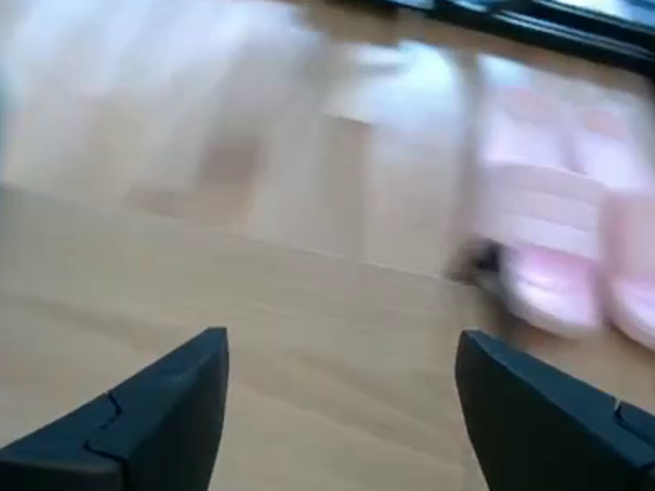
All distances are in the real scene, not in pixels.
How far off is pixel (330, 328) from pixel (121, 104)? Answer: around 13.1 inches
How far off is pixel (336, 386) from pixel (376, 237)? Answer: around 9.9 inches
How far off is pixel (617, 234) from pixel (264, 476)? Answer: around 14.4 inches
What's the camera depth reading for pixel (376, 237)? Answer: around 17.2 inches
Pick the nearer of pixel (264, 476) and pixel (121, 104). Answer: pixel (264, 476)
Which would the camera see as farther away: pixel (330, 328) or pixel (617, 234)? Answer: pixel (617, 234)
